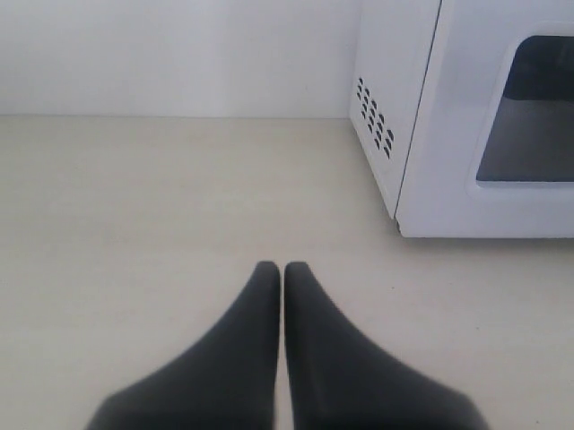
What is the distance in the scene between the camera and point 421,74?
1.193ft

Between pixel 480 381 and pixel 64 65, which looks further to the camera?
pixel 64 65

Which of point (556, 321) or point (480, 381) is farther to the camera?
point (556, 321)

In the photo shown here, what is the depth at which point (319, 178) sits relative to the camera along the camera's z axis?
1.758ft

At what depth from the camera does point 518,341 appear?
341 mm

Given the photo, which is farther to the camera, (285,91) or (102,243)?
(285,91)

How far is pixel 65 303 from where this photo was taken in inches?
14.39

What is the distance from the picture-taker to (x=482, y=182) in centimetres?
38.8

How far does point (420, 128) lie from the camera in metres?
0.365

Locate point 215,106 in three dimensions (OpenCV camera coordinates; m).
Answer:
(-0.104, -0.134, 0.662)

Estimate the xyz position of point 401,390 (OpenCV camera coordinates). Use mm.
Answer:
(15, 25, 56)

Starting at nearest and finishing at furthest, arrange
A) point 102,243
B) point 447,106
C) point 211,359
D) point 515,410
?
point 211,359, point 515,410, point 447,106, point 102,243

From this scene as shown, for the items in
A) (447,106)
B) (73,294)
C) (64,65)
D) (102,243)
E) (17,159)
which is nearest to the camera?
(447,106)

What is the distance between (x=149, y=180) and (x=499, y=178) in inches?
14.77

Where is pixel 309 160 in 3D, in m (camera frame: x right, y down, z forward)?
(0.032, -0.045, 0.572)

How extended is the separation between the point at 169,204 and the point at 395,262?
0.812 ft

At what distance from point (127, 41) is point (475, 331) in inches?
21.46

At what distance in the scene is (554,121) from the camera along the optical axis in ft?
1.181

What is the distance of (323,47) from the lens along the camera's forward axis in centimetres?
61.6

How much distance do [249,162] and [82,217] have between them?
0.206 meters

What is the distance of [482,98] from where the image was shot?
13.31 inches

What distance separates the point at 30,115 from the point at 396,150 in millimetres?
558

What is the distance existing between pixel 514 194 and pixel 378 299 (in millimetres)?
152
